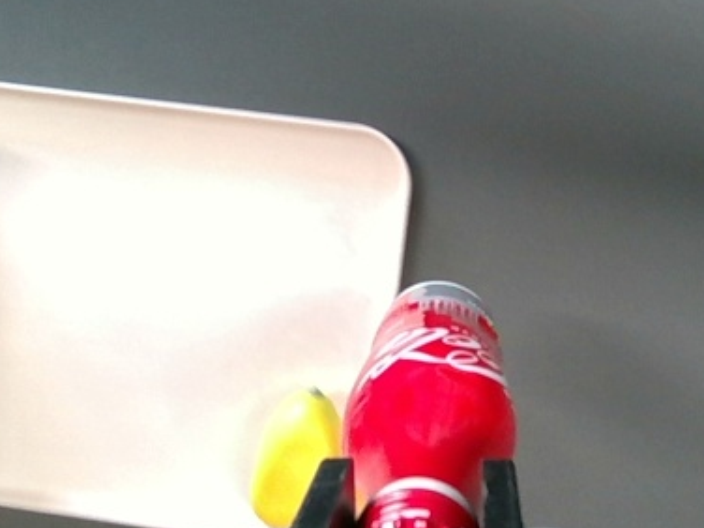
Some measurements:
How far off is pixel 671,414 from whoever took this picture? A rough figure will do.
Estimated at 43cm.

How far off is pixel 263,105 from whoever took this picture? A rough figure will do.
Estimated at 46cm.

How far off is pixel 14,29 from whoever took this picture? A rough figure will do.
Estimated at 48cm.

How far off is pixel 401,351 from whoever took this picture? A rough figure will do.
Estimated at 19cm.

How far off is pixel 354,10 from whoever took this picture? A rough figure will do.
Estimated at 45cm.

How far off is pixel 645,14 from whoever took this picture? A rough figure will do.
Estimated at 41cm.

